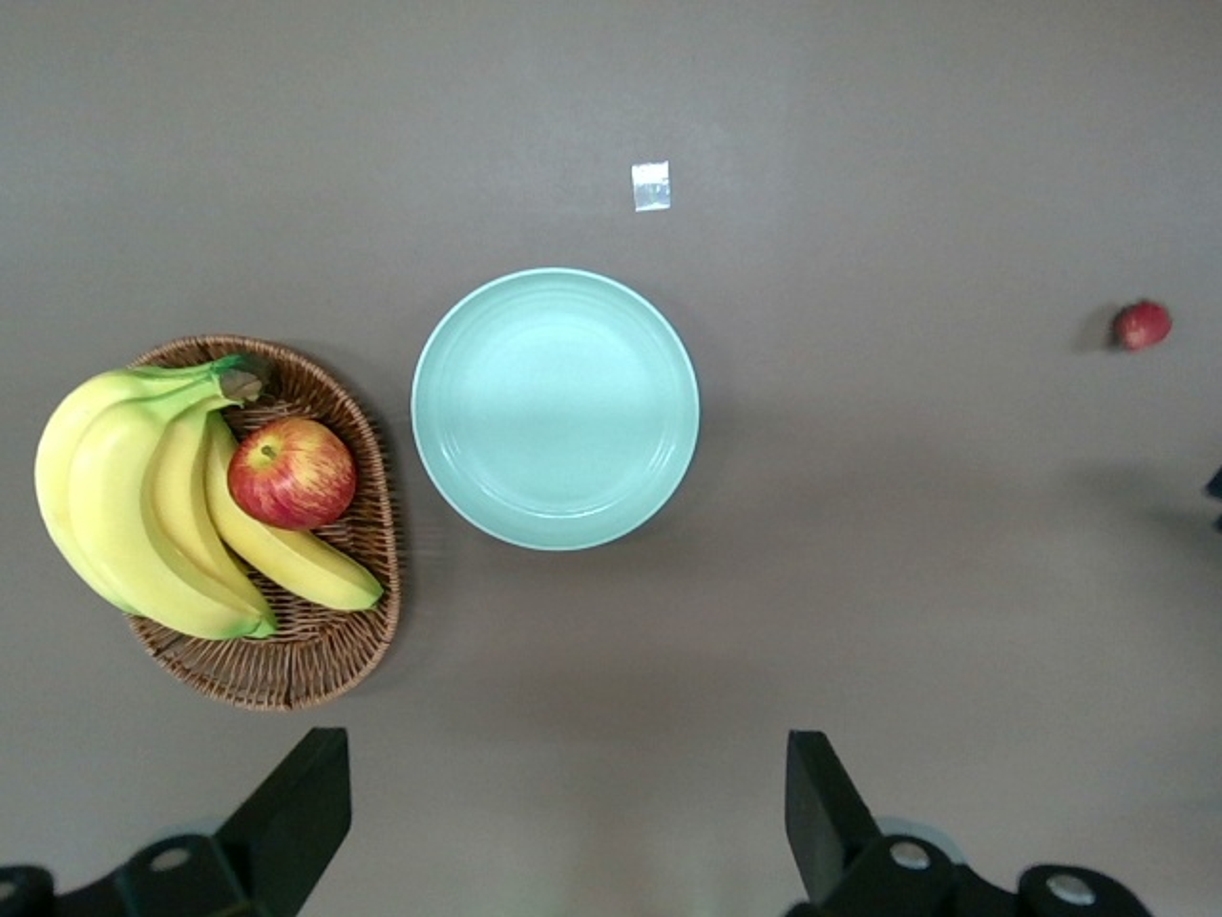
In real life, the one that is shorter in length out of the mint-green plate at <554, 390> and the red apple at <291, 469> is the red apple.
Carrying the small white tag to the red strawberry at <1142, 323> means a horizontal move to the right in the frame.
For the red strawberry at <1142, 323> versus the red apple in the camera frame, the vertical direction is up.
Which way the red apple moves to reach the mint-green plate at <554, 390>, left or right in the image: right.
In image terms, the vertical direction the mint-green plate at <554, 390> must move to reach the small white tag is up.
